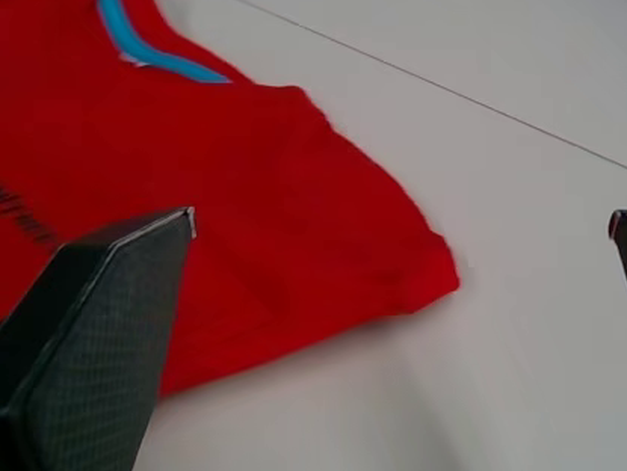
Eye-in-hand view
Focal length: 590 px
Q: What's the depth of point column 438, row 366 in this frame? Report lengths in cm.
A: Close to 15.7 cm.
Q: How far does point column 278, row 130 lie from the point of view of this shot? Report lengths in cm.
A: Its depth is about 22.3 cm.
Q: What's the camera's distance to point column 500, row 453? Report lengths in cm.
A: About 14.0 cm.
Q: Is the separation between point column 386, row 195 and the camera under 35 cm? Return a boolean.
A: true
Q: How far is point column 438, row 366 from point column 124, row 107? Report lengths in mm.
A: Around 158 mm.
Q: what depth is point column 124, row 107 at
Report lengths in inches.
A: 9.3 in or so.
